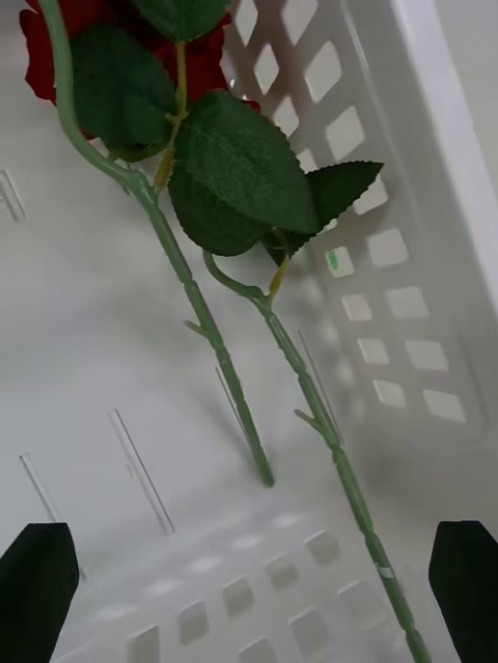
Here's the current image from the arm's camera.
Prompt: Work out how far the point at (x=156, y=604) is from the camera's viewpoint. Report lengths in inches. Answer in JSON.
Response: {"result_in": 8.5}

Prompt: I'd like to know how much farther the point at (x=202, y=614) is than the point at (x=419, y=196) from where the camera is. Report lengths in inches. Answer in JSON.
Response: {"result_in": 2.3}

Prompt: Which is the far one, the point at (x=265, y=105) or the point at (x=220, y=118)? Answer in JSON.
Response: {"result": "point at (x=265, y=105)"}

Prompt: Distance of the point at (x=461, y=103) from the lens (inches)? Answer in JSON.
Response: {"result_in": 5.2}

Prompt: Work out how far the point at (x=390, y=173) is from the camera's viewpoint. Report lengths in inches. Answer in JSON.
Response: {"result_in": 6.0}

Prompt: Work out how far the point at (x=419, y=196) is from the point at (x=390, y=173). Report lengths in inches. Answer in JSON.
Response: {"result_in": 0.6}

